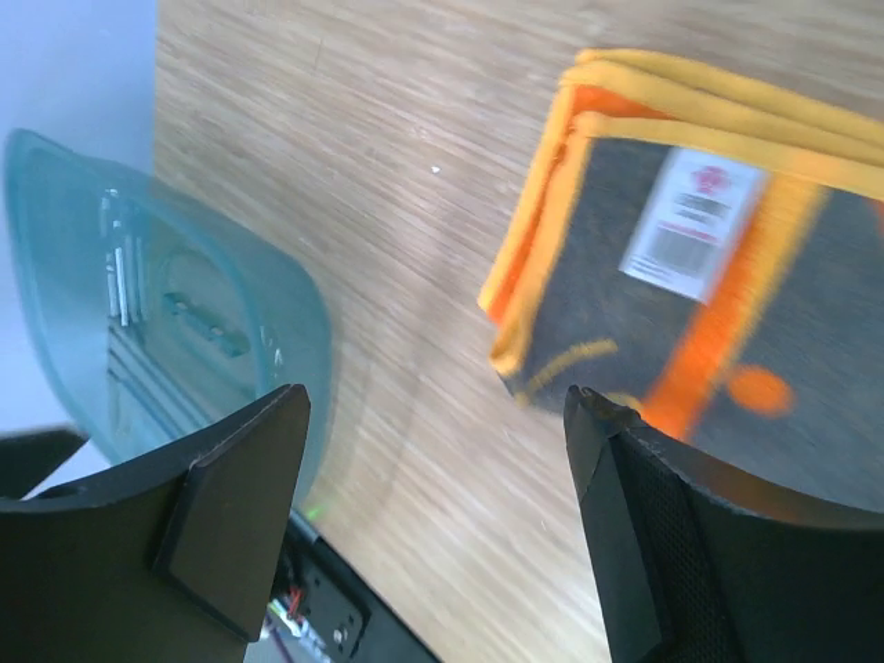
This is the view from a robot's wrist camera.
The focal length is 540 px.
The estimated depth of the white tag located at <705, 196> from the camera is 7 inches.
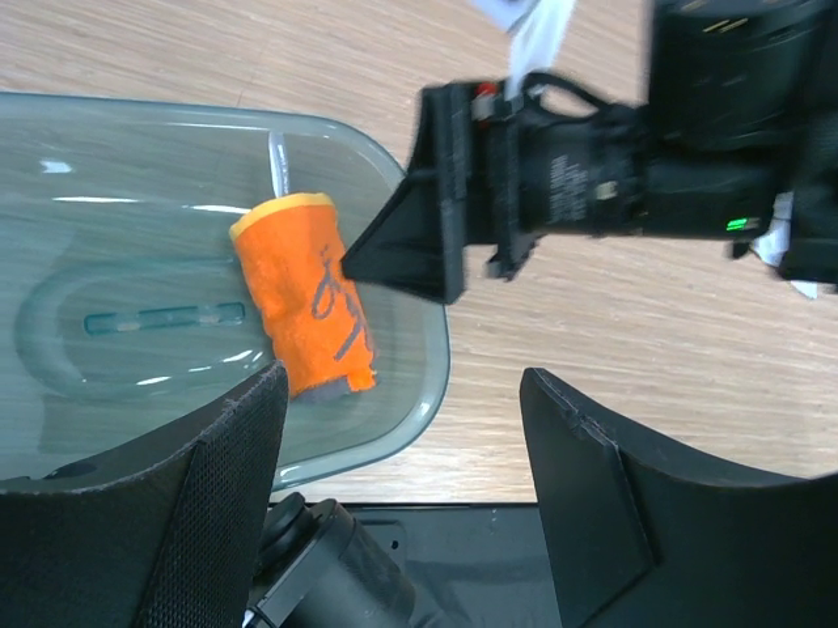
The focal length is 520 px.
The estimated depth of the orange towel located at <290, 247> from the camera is 14 inches.
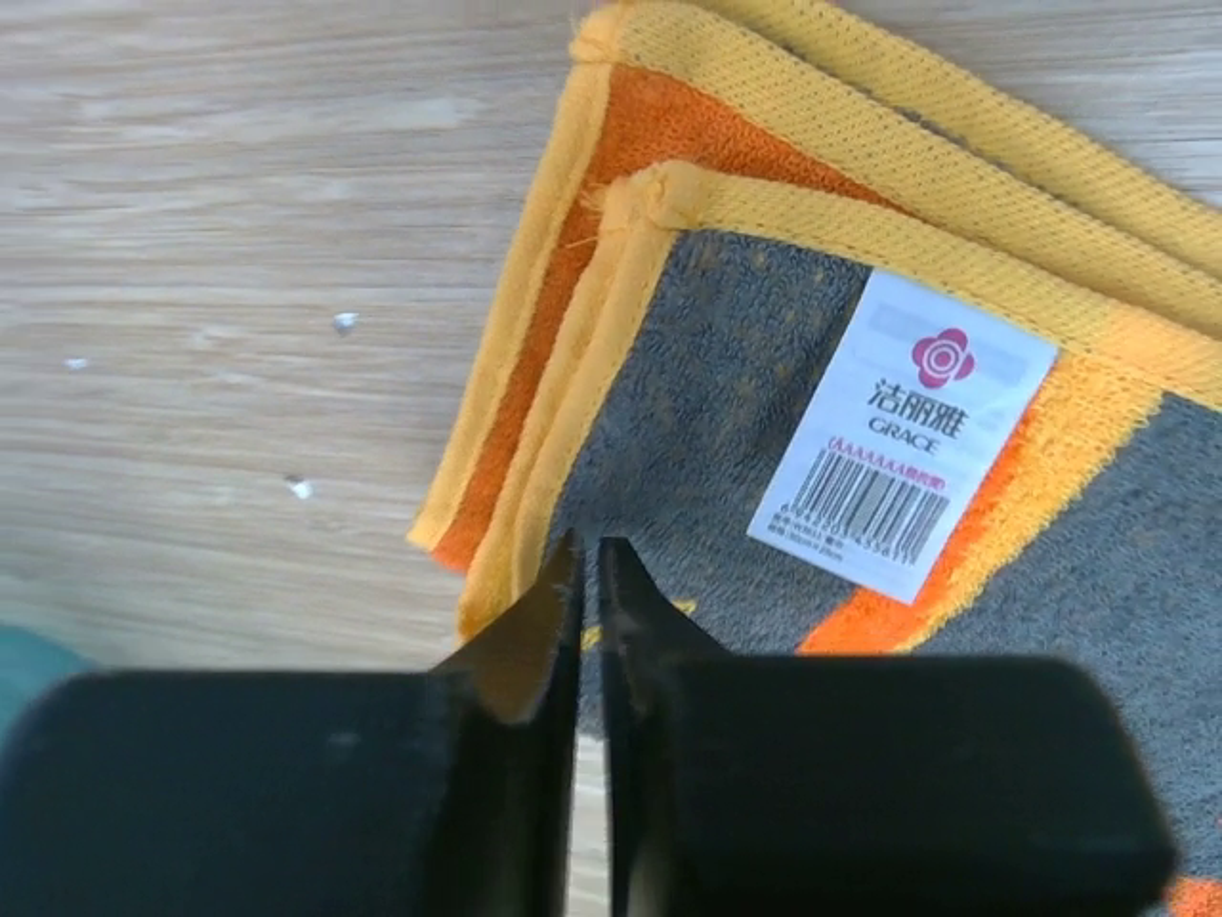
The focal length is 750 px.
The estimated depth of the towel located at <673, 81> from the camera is 4 inches.
